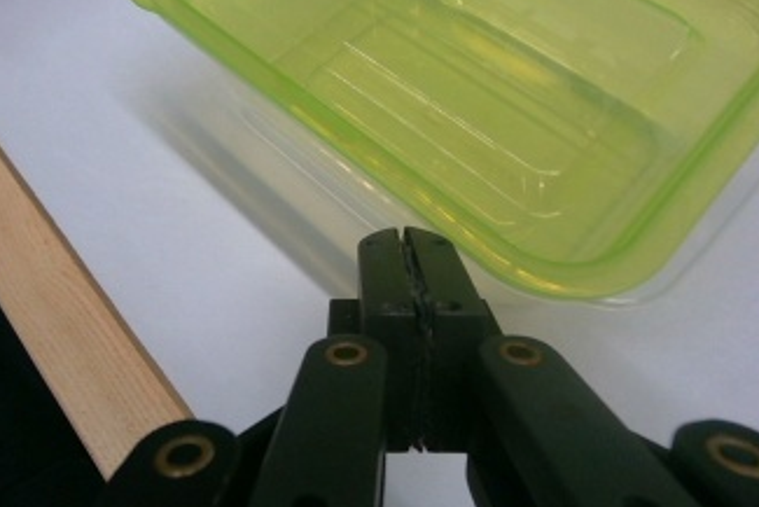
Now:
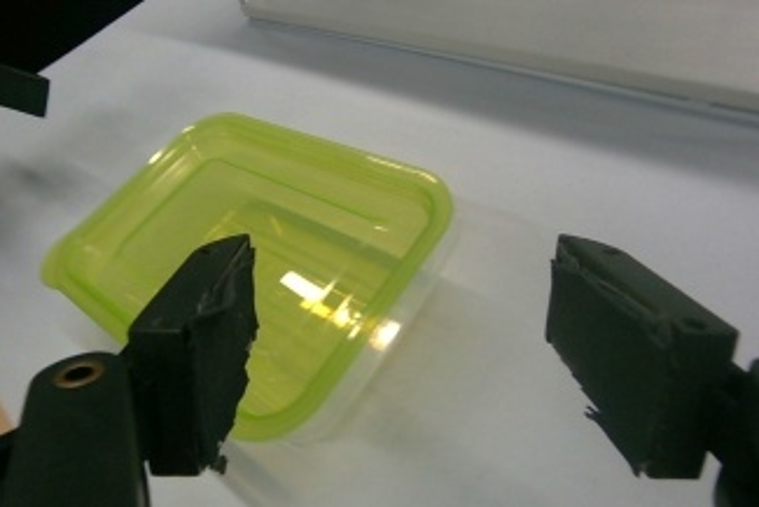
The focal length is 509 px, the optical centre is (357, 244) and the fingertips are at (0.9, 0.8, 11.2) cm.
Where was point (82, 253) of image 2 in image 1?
out of view
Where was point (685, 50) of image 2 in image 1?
out of view
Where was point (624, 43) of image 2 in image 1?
out of view
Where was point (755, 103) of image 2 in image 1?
out of view
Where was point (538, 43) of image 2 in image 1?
out of view
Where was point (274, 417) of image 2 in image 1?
[573, 266]
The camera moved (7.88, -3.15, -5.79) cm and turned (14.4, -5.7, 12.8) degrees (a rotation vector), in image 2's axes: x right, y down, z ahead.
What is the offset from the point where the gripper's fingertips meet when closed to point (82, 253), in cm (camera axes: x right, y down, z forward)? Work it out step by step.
In image 1: out of view, so can't triangulate
Depth by eye ≈ 21.8 cm
Right of the camera = (x - centre x) · depth / focal length = (82 - 357) · 21.8 / 509 = -11.8 cm
Down from the camera = (y - centre y) · depth / focal length = (253 - 244) · 21.8 / 509 = 0.4 cm
Offset = (right, down, depth) - fingertips = (-11.8, 0.4, 21.8) - (0.9, 0.8, 11.2) = (-12.7, -0.4, 10.6) cm
Would closing now pinch that exact spot? no
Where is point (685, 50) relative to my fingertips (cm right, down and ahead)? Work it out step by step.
In image 1: out of view, so can't triangulate
Depth by eye ≈ 23.7 cm
Right of the camera ≈ 15.5 cm
Down from the camera ≈ -9.2 cm
Offset = (right, down, depth) - fingertips = (15.5, -9.2, 23.7) - (0.9, 0.8, 11.2) = (14.6, -10.0, 12.5) cm
Would closing now pinch that exact spot? no
